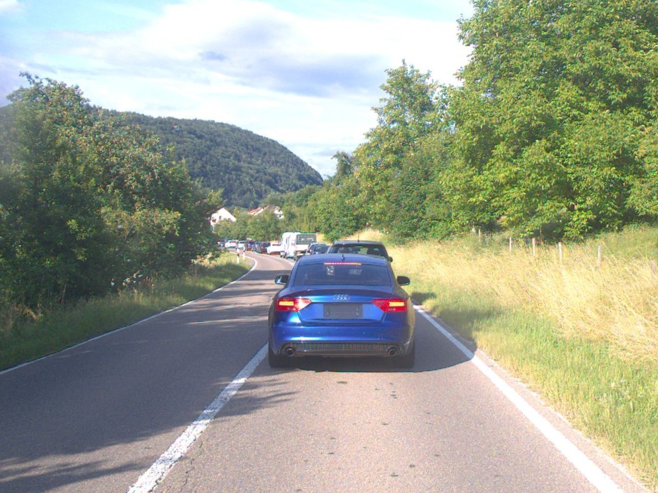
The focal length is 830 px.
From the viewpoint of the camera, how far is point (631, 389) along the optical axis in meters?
7.87

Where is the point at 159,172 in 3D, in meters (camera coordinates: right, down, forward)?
(-5.96, -2.48, 29.71)

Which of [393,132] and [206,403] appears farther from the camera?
[393,132]

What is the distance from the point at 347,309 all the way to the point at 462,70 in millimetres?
28150

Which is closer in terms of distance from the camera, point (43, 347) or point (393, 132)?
point (43, 347)

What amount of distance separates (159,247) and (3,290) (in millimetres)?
12979

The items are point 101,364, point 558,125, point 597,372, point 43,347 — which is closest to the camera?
point 597,372

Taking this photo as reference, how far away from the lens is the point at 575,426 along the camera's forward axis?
700 cm

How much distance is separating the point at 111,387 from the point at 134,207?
22.9m

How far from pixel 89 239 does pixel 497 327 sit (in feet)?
35.2

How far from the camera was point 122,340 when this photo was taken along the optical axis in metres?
13.4

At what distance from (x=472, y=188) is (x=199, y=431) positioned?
28.7 metres

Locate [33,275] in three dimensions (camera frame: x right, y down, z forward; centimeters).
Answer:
(-681, 65, 1975)

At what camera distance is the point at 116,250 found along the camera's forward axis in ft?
86.1

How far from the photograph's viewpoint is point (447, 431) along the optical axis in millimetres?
6739

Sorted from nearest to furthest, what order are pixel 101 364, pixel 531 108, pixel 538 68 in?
1. pixel 101 364
2. pixel 531 108
3. pixel 538 68

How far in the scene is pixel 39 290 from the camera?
19713 millimetres

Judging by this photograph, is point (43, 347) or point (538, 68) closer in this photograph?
point (43, 347)

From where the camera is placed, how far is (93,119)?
33244 millimetres

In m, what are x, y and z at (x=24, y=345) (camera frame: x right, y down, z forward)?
(-4.27, 1.32, 12.02)

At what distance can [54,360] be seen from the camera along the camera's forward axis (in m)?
11.3

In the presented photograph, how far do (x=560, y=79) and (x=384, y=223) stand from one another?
111ft

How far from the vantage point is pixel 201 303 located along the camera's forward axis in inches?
861
